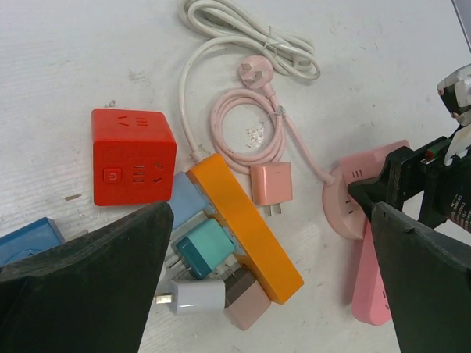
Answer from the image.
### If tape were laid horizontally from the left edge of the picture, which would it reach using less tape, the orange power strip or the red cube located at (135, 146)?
The red cube

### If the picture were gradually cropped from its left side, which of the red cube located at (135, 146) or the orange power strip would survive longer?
The orange power strip

